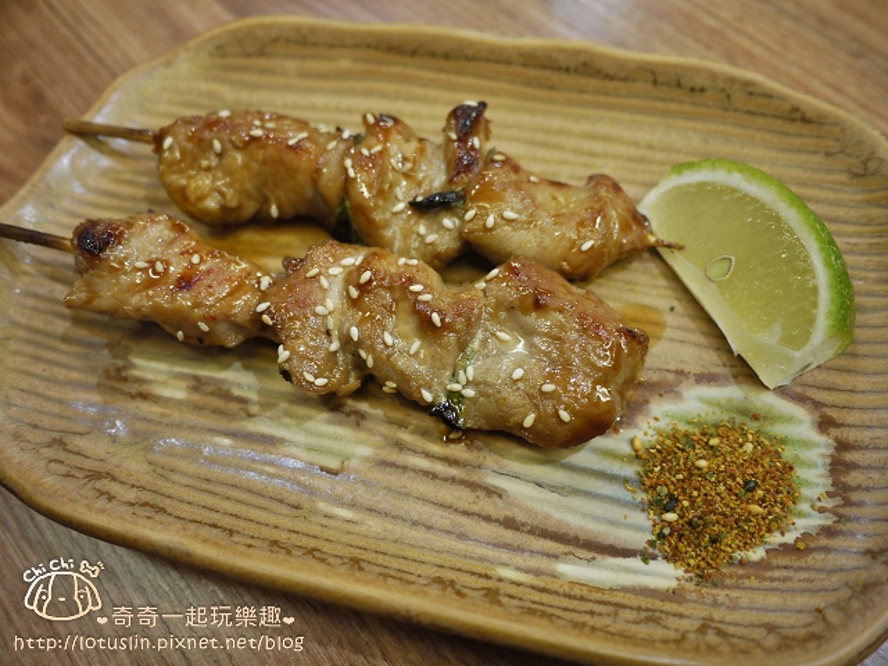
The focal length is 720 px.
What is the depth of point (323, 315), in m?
0.168
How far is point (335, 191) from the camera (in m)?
0.189
